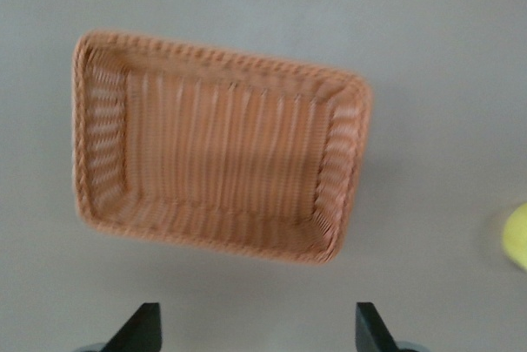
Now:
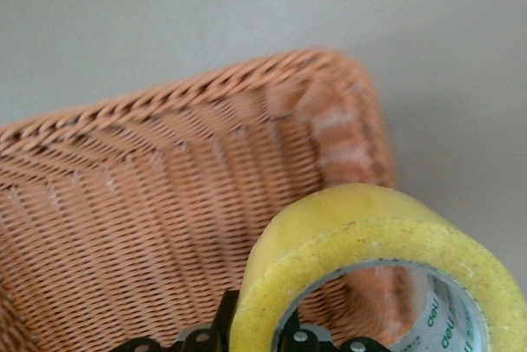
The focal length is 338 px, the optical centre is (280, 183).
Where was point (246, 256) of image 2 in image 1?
[270, 168]
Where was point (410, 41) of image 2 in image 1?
[399, 89]
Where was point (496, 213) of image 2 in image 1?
[410, 200]
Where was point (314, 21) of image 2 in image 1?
[357, 59]
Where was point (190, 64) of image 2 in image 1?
[286, 54]
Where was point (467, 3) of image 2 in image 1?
[433, 83]
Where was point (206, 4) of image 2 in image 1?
[307, 28]
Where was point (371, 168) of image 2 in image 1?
[357, 138]
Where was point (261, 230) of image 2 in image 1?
[284, 157]
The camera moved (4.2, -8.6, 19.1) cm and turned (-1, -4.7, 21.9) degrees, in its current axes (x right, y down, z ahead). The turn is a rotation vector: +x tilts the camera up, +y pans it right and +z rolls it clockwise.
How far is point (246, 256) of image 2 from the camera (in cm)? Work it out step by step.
In image 1: (270, 168)
Lens distortion: small
With the camera's turn undone = (270, 168) rotated by (1, 4.7, -21.9) degrees = (291, 162)
Parallax in y = 162 - 256 = -94 px
Pixels from centre = 162 - 183 = -21 px
Depth = (focal length × move down - pixels from centre × move ahead) / parallax = (338 × (-8.6) - (-21) × 19.1) / (-94) = (-2906.8 - (-401.1)) / (-94) = -2505.7 / (-94) = 26.7 cm
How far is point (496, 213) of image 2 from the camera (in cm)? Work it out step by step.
In image 1: (410, 200)
Lens distortion: small
With the camera's turn undone = (410, 200) rotated by (1, 4.7, -21.9) degrees = (438, 138)
Parallax in y = 138 - 213 = -75 px
Pixels from centre = 138 - 183 = -45 px
Depth = (focal length × move down - pixels from centre × move ahead) / parallax = (338 × (-8.6) - (-45) × 19.1) / (-75) = (-2906.8 - (-859.5)) / (-75) = -2047.3 / (-75) = 27.3 cm
